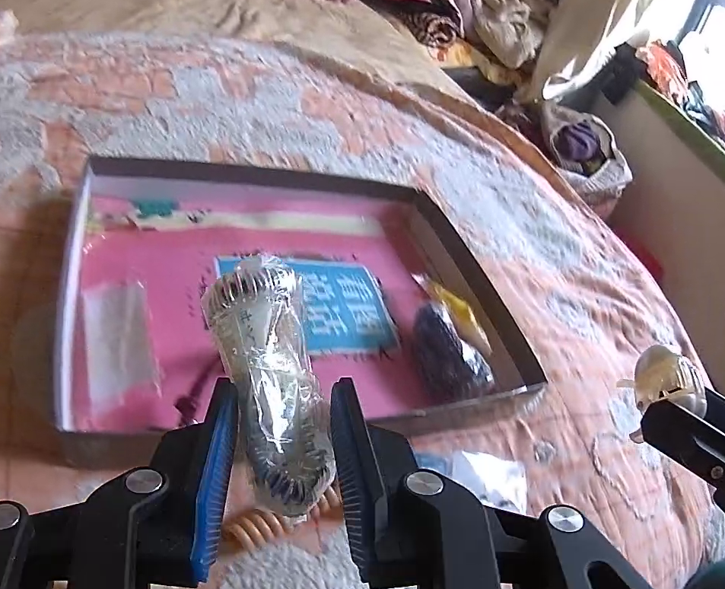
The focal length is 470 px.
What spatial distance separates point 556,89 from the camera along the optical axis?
1.614 meters

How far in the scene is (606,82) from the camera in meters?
1.729

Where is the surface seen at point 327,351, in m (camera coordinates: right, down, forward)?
(-0.022, 0.037, 0.304)

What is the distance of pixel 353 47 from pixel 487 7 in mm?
972

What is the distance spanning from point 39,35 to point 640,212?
1.986 meters

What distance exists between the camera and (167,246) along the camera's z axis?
31.6 cm

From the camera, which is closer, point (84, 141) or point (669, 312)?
point (84, 141)

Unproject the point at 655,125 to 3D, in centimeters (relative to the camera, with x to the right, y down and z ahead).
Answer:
(124.9, -66.9, 158.1)

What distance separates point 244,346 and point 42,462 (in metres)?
0.160

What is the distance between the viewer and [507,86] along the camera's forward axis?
66.78 inches

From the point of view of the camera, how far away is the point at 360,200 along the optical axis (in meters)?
0.428

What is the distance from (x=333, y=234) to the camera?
40.3 cm

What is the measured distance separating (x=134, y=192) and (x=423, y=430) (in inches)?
10.92

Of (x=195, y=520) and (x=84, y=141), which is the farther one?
(x=84, y=141)

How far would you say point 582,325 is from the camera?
0.455 m

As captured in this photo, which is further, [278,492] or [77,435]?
[77,435]

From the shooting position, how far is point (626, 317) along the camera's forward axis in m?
0.502

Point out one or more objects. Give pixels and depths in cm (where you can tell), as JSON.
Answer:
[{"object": "small white bag", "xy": [119, 342], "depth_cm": 22.9}, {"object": "shallow cardboard box", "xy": [465, 253], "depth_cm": 40.0}, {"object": "orange coil hair tie", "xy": [255, 531]}]
